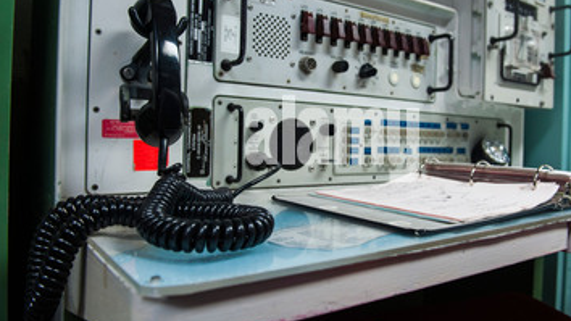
distance camera the control panel at <334, 139>
Answer: 29.5 inches
Hey, which is nearer the camera, point <395, 149> or point <508, 242>?
Answer: Point <508, 242>
Quick one: depth of point <279, 291>?
Answer: 14.5 inches
